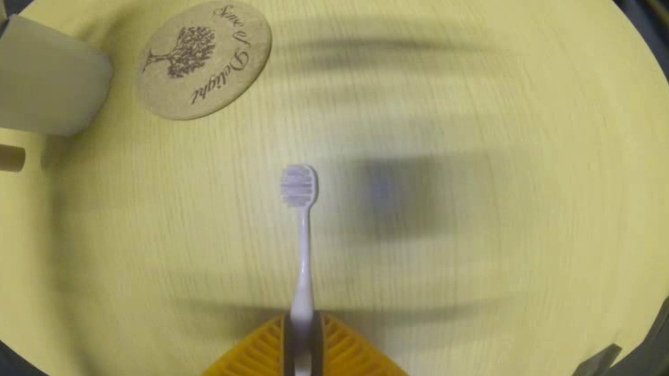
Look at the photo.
1. Checking: how far is pixel [113, 338] from my camera right now? Answer in a sentence.
Looking through the camera, pixel [113, 338] is about 11.9 cm away.
2. Between pixel [113, 338] and pixel [509, 111], what's the distance? Tell me briefly.
Straight-line distance, pixel [113, 338] to pixel [509, 111]: 26.4 cm.
3. Please report the distance between the lens and pixel [509, 111]. Answer in a sentence.
Pixel [509, 111] appears at a camera distance of 11.9 cm.
4. What distance is pixel [516, 212] from the camera at? Answer in a sentence.
From the look of it, pixel [516, 212] is 11.6 cm from the camera.
5. Check whether the distance from the camera to pixel [97, 36] is below 6 cm. Return a boolean.
false
6. the depth at pixel [346, 99]? Answer in a sentence.
Seen from the camera, pixel [346, 99] lies at a depth of 12.2 cm.
7. How far off is pixel [312, 292] from whoever took this picture? Answer in a sentence.
Relative to the camera, pixel [312, 292] sits at a depth of 11.7 cm.
